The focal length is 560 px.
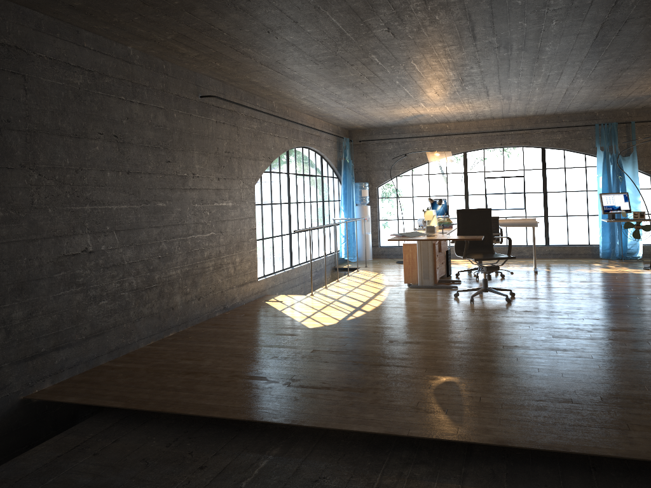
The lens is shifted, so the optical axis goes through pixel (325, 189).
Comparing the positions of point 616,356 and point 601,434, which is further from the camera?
point 616,356

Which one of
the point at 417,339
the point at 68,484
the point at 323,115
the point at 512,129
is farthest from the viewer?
the point at 512,129

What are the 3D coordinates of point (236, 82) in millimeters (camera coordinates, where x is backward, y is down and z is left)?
(-6225, -1190, 984)

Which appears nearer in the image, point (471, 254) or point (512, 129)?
point (471, 254)

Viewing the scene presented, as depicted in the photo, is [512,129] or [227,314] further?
[512,129]

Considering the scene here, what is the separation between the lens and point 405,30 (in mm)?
4493

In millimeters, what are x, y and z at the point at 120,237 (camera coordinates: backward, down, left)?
(-4491, 383, 1641)

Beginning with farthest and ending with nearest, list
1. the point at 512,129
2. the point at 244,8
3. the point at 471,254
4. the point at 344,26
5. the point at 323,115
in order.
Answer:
the point at 512,129 → the point at 323,115 → the point at 471,254 → the point at 344,26 → the point at 244,8

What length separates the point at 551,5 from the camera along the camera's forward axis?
4.02 metres

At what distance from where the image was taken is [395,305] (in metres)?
6.08

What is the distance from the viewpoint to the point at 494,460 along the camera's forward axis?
2.65 meters

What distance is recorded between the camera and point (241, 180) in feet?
21.5

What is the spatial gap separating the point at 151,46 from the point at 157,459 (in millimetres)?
3239

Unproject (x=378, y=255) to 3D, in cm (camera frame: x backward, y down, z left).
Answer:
(-1083, 128, -102)

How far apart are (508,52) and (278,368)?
3.57 metres

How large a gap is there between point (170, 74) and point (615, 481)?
456 centimetres

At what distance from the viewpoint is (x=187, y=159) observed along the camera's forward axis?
5.47 meters

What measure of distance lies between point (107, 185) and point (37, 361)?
136 cm

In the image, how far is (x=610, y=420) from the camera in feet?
9.44

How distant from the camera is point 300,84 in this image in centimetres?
645

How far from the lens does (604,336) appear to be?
14.8ft

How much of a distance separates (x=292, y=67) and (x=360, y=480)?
4.04 m

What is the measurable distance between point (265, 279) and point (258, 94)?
7.60 ft
